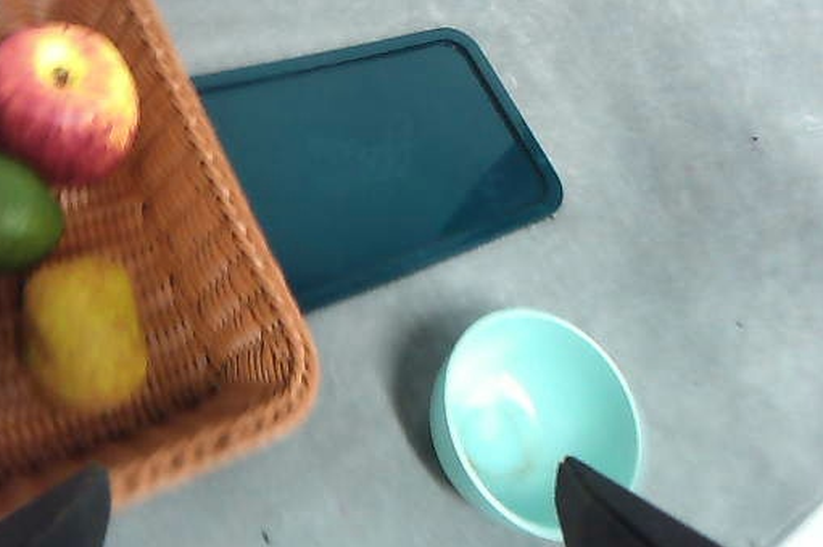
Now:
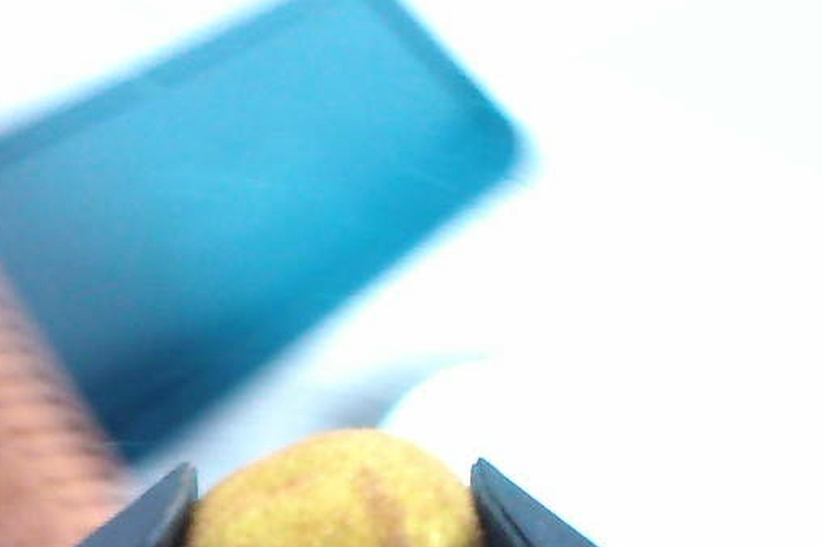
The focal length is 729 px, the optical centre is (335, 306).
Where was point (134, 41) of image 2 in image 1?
[303, 43]
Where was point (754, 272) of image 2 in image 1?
[692, 315]
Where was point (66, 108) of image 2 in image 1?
[252, 75]
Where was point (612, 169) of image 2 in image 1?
[609, 221]
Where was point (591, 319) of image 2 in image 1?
[578, 314]
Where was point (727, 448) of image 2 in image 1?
[654, 423]
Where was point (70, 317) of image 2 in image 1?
hidden
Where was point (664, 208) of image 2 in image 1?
[639, 256]
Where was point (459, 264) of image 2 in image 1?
[497, 253]
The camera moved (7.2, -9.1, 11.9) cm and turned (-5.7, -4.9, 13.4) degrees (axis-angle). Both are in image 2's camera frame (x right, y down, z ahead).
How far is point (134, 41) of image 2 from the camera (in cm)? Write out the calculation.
Same point in image 1: (303, 43)
Lens distortion: small
Without the rotation = (303, 43) rotated by (5.7, 4.9, -13.4) degrees = (294, -32)
Shift in x = 294 - 134 = 160 px
Pixels from centre = 294 - 335 = -41 px
Depth = (focal length · move right - pixels from centre · move ahead) / shift = (729 · 7.2 - (-41) · 11.9) / 160 = (5248.8 - (-487.9)) / 160 = 5736.7 / 160 = 35.9 cm
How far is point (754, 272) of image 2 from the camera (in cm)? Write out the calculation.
Same point in image 1: (692, 315)
Lens distortion: small
Without the rotation = (692, 315) rotated by (5.7, 4.9, -13.4) degrees = (759, 146)
Shift in y = 146 - 272 = -126 px
Pixels from centre = 146 - 306 = -160 px
Depth = (focal length · move down - pixels from centre · move ahead) / shift = (729 · (-9.1) - (-160) · 11.9) / (-126) = (-6633.9 - (-1904)) / (-126) = -4729.9 / (-126) = 37.5 cm
